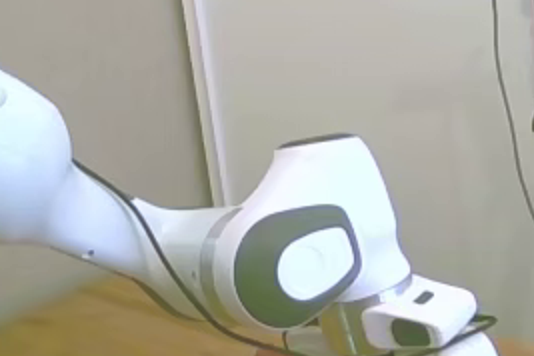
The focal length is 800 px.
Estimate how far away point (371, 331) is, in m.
0.63
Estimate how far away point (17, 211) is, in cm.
47.3
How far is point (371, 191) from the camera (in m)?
0.63
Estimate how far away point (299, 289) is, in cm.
57.0
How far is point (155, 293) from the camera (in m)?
0.67
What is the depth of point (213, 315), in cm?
62.5
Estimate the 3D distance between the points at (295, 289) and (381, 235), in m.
0.10
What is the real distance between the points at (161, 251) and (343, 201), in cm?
15.4
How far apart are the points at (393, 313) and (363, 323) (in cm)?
2.6
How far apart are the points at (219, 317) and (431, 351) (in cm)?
16.6
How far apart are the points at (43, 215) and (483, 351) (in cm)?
34.7
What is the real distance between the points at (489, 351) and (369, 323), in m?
0.09
